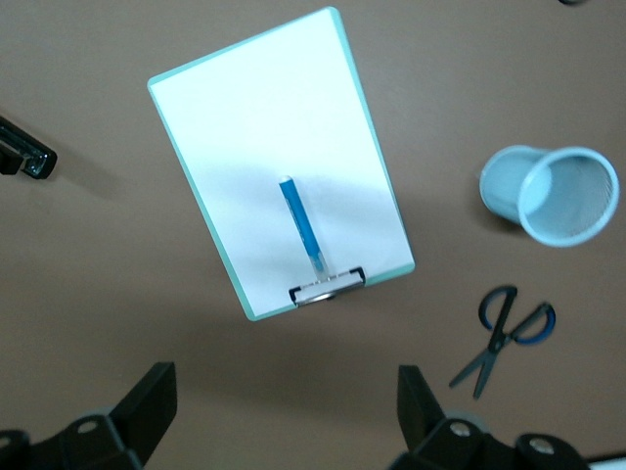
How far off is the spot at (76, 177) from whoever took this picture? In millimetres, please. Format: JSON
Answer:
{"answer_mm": 448}
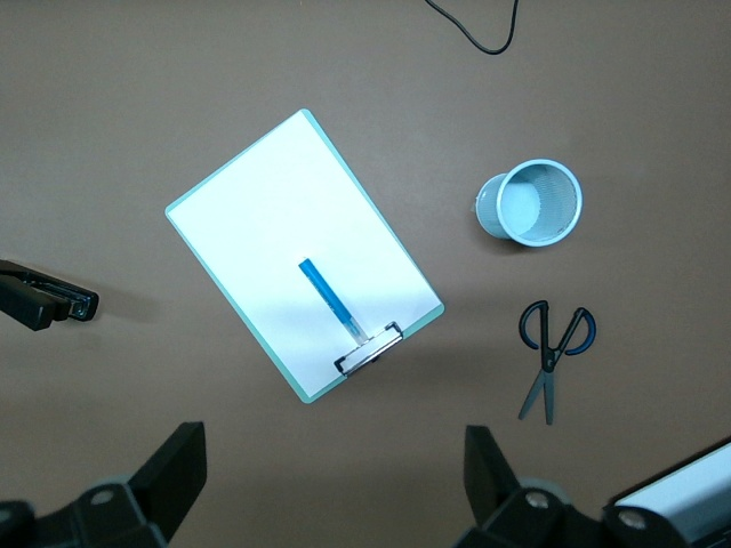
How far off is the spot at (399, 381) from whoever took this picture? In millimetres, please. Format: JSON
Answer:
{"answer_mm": 573}
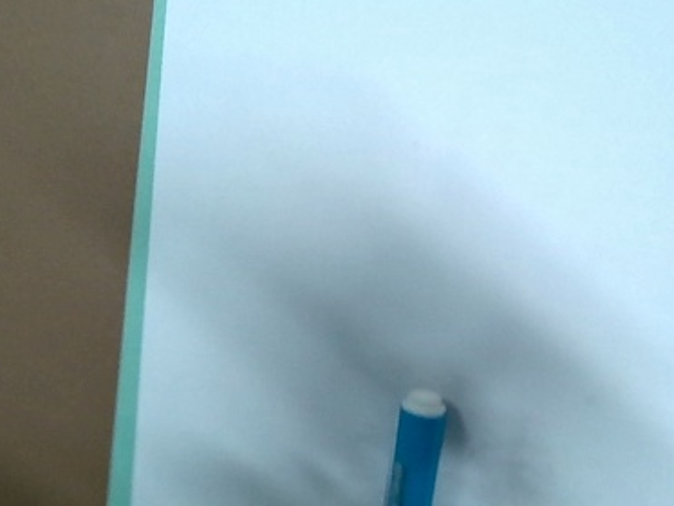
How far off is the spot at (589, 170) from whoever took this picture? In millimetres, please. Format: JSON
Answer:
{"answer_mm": 226}
